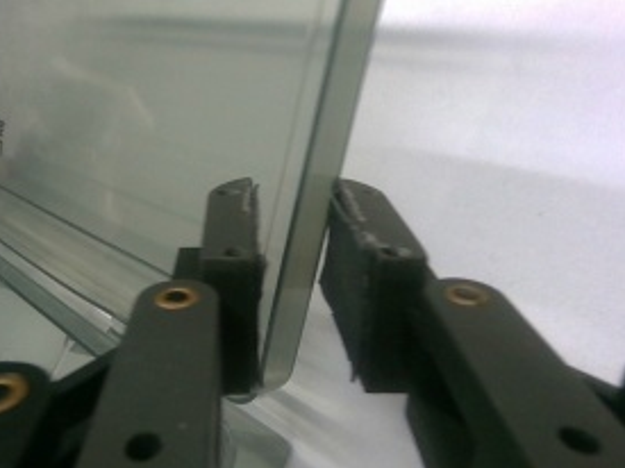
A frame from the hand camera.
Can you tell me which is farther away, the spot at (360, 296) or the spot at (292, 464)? spot at (292, 464)
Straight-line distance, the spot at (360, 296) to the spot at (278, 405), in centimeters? 6.6
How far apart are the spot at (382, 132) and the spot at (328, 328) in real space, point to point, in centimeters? 6.0
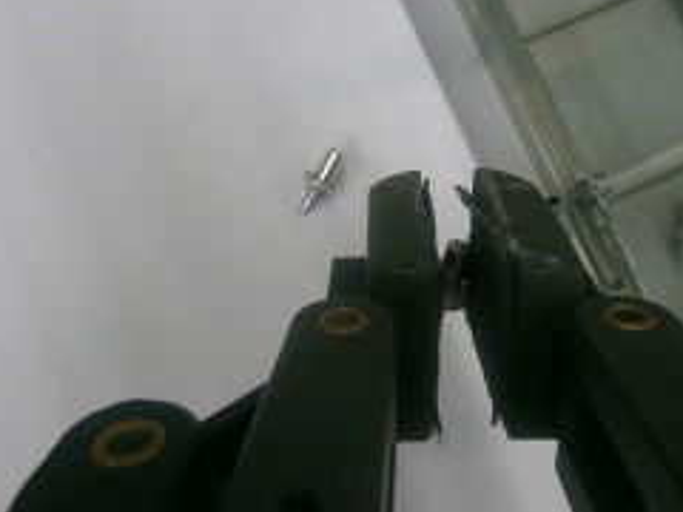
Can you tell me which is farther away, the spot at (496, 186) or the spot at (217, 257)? spot at (217, 257)
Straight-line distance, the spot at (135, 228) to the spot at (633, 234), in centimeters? 13.3
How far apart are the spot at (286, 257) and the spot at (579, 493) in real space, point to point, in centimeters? 10.7
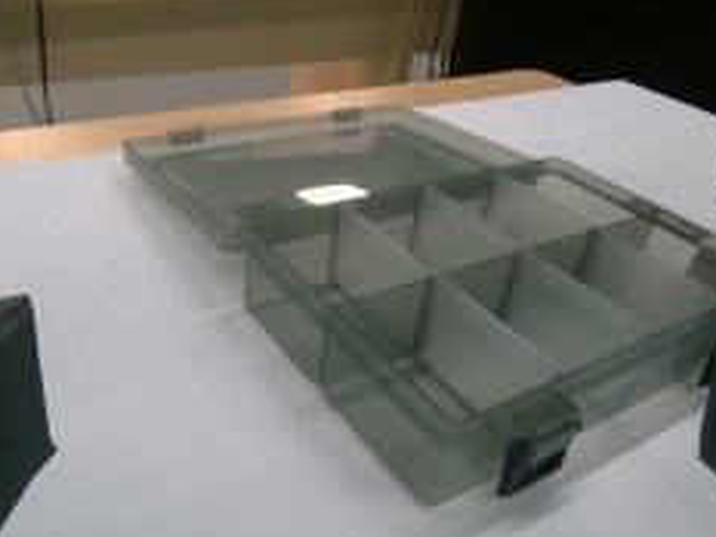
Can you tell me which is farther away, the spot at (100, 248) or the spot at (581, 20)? spot at (581, 20)
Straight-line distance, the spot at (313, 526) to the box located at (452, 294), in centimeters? 9.8
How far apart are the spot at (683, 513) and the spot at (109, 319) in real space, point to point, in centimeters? 22.7
